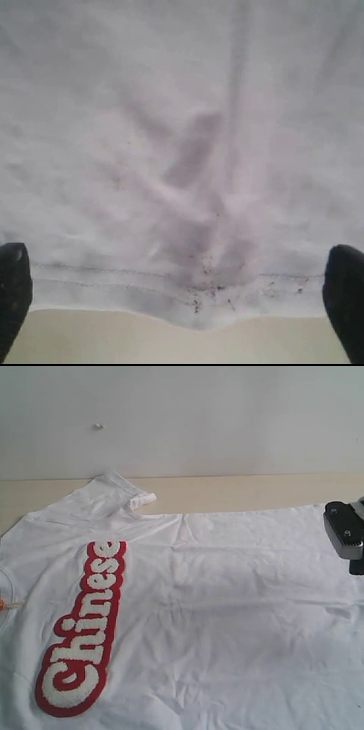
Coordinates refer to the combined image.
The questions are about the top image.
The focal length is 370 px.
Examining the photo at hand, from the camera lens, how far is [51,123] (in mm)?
158

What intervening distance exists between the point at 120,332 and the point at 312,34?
0.516 ft

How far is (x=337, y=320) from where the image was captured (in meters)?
0.12

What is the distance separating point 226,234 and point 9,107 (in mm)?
108

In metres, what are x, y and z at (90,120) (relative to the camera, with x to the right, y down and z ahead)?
(-0.038, -0.026, 0.156)

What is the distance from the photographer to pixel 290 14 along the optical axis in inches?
5.49

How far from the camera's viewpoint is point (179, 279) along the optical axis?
0.581ft

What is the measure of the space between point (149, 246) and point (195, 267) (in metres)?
0.02

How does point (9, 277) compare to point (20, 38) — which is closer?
point (9, 277)

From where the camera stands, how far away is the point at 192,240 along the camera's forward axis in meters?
0.17

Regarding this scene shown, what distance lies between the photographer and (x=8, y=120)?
0.16 metres

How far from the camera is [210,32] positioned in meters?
0.14

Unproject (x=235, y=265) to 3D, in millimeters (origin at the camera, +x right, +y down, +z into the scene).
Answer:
(25, 38, 174)

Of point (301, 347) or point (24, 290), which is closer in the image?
point (24, 290)

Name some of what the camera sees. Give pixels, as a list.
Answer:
- stitched hem (164,283)

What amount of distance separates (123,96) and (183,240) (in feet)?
0.23

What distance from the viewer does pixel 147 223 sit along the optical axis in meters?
0.17
